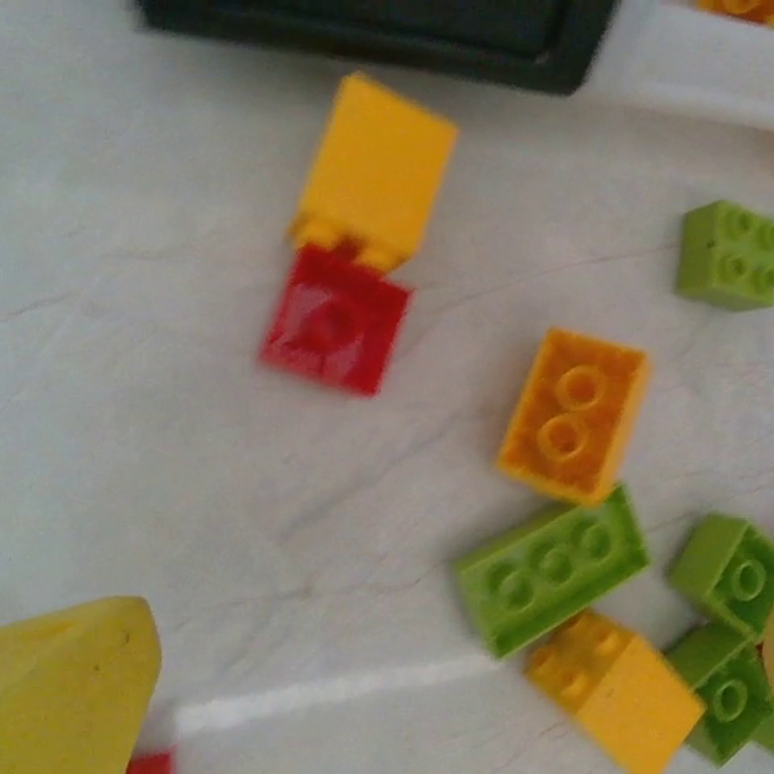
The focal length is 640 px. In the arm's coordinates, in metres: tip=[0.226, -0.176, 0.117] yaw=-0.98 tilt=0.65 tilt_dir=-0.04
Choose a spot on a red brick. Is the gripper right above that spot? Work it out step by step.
Red brick: pixel (332, 320)
Where the gripper would land: (316, 529)
Offset right in the image ≈ -0.001 m
Offset up in the image ≈ 0.057 m
Image right, in the arm's axes = (cos(yaw), sin(yaw)) = (cos(-0.98), sin(-0.98)) = (0.557, -0.830)
Image up, in the arm's axes = (-sin(yaw), cos(yaw)) = (0.830, 0.557)
Move = offset right × image right + offset up × image up = -0.001 × (0.557, -0.830) + 0.057 × (0.830, 0.557) = (0.047, 0.033) m
Target = tip + move = (0.226, -0.176) + (0.047, 0.033) = (0.273, -0.143) m
Length of the move = √(0.047² + 0.033²) = 0.057 m
Lined up (within 0.02 m)? 0.057 ≥ 0.02, so no
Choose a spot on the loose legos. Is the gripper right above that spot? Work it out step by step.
Loose legos: pixel (573, 415)
Where the gripper would land: (316, 529)
Offset right in the image ≈ 0.072 m
Offset up in the image ≈ 0.032 m
Image right, in the arm's axes = (cos(yaw), sin(yaw)) = (cos(-0.98), sin(-0.98)) = (0.557, -0.830)
Image up, in the arm's axes = (-sin(yaw), cos(yaw)) = (0.830, 0.557)
Move = offset right × image right + offset up × image up = 0.072 × (0.557, -0.830) + 0.032 × (0.830, 0.557) = (0.067, -0.042) m
Target = tip + move = (0.226, -0.176) + (0.067, -0.042) = (0.293, -0.218) m
Length of the move = √(0.067² + (-0.042)²) = 0.079 m
Lined up (within 0.02 m)? 0.079 ≥ 0.02, so no
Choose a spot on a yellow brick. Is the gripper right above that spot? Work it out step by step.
Yellow brick: pixel (371, 162)
Where the gripper would land: (316, 529)
Offset right in the image ≈ 0.006 m
Offset up in the image ≈ 0.096 m
Image right, in the arm's axes = (cos(yaw), sin(yaw)) = (cos(-0.98), sin(-0.98)) = (0.557, -0.830)
Image up, in the arm's axes = (-sin(yaw), cos(yaw)) = (0.830, 0.557)
Move = offset right × image right + offset up × image up = 0.006 × (0.557, -0.830) + 0.096 × (0.830, 0.557) = (0.083, 0.048) m
Target = tip + move = (0.226, -0.176) + (0.083, 0.048) = (0.309, -0.128) m
Length of the move = √(0.083² + 0.048²) = 0.096 m
Lined up (within 0.02 m)? 0.096 ≥ 0.02, so no
